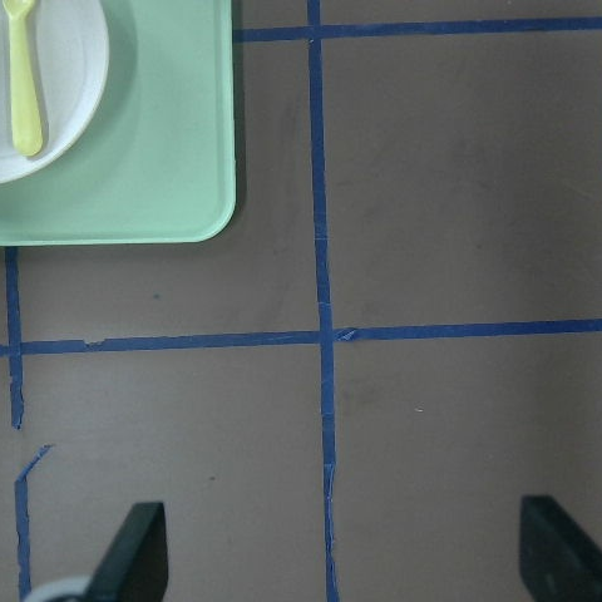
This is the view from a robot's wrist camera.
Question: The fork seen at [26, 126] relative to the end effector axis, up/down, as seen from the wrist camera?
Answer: Jog 0.162 meters up.

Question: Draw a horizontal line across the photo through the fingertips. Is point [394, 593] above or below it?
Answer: In the photo, point [394, 593] is below the fingertips.

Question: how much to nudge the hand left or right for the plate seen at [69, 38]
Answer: My estimate is 0.190 meters left.

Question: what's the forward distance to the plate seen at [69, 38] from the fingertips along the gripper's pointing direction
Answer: Close to 0.312 meters.

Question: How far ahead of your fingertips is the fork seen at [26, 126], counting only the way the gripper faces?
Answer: 0.297 meters in the pointing direction.

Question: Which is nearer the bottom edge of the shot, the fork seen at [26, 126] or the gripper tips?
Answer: The gripper tips are nearer the bottom of the shot than the fork seen at [26, 126].

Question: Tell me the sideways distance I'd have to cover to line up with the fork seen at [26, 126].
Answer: 0.219 meters left.

